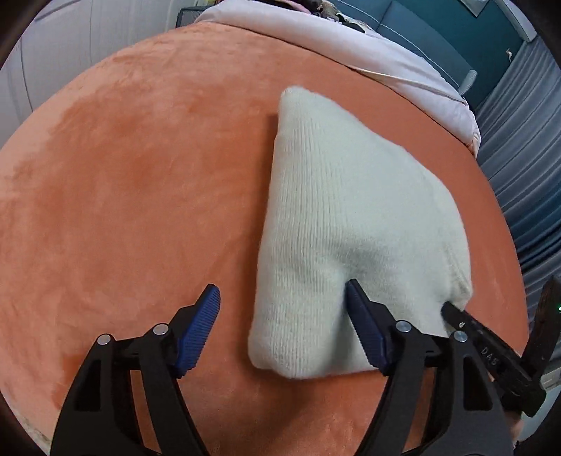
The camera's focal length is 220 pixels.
Say which is more distant from the camera: the surface at column 163, row 133 or the surface at column 138, row 307. Answer in a sentence.
Given the surface at column 163, row 133 and the surface at column 138, row 307, the farther one from the lens is the surface at column 163, row 133.

Is the surface at column 342, row 245 located more distant from the camera compared to the surface at column 232, row 71? Answer yes or no.
no

Who's farther from the camera here, the surface at column 206, row 129 or the surface at column 235, row 364? Answer in a sentence.
Checking the surface at column 206, row 129 against the surface at column 235, row 364, the farther from the camera turns out to be the surface at column 206, row 129.

Straight-line distance, the surface at column 163, row 133 to the surface at column 342, row 245? Answer in a sentence.
The 3D distance between the surface at column 163, row 133 and the surface at column 342, row 245 comes to 20.4 cm.

How far is it from the surface at column 138, row 307 over to the surface at column 235, row 364? Answer in a sentence.
Measured in 3D, the distance from the surface at column 138, row 307 to the surface at column 235, row 364 is 7.4 cm.

10 cm: is the surface at column 263, row 145 farther than that from the camera? Answer yes or no.
yes

